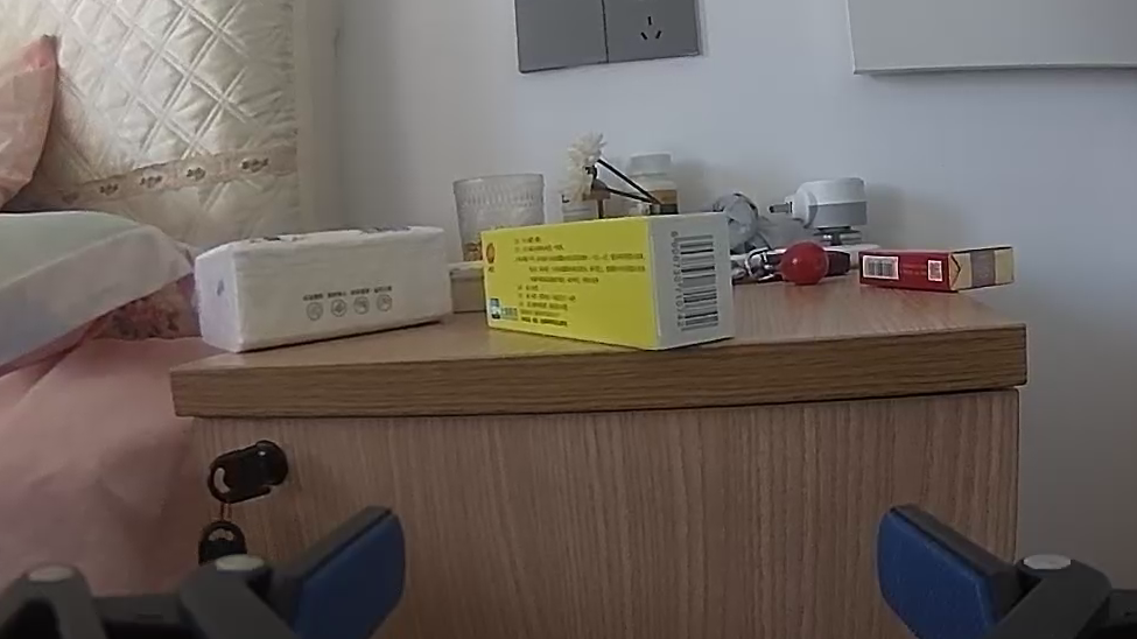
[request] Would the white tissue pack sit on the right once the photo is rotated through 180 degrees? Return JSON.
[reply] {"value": "yes"}
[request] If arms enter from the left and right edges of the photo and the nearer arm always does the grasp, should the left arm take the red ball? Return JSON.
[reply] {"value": "no"}
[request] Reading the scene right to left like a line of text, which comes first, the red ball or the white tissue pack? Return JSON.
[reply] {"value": "the red ball"}
